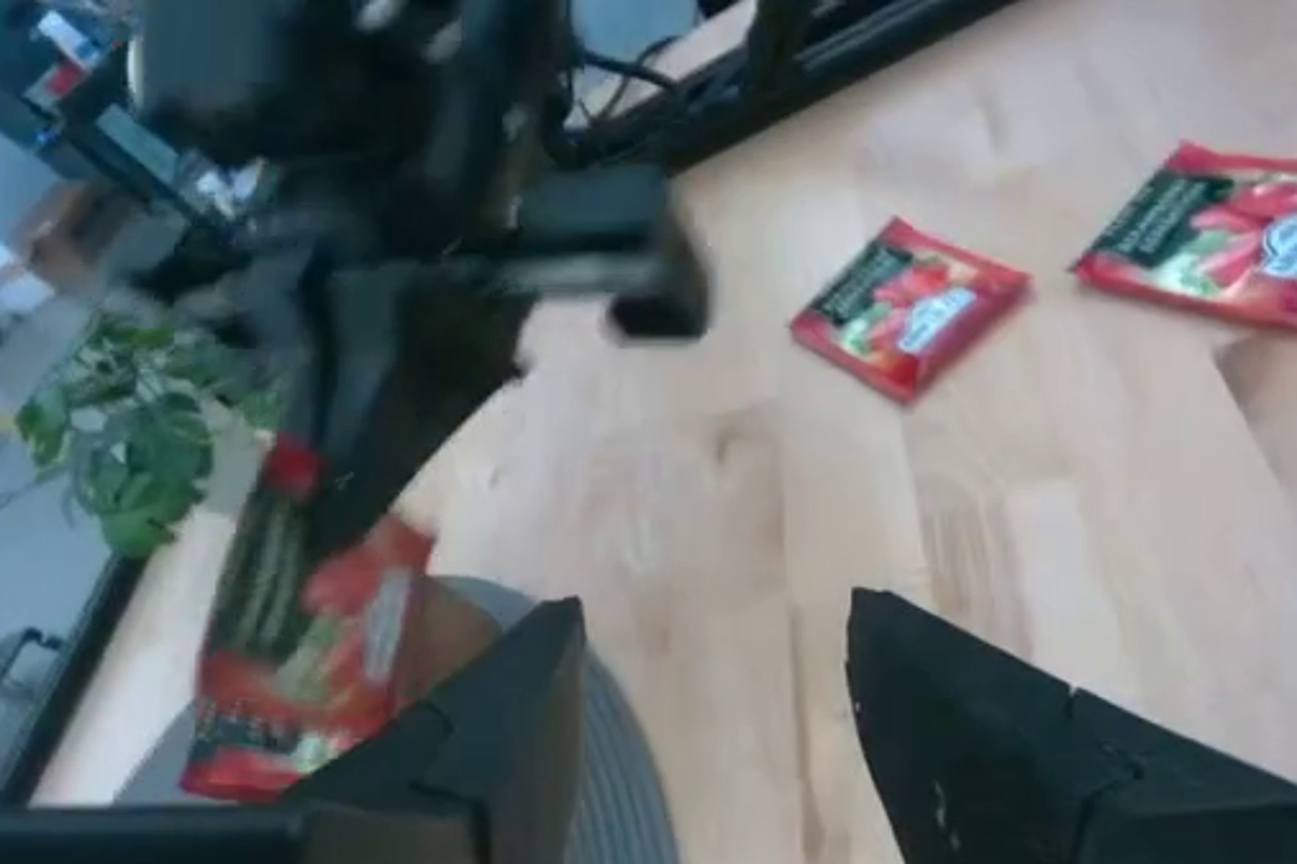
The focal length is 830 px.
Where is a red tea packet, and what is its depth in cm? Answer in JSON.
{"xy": [298, 662], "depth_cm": 20.7}
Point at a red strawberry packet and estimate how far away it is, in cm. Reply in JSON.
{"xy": [1244, 234], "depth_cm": 25.8}
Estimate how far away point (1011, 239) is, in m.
0.319
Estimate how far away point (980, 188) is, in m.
0.344
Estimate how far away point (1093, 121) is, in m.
0.329
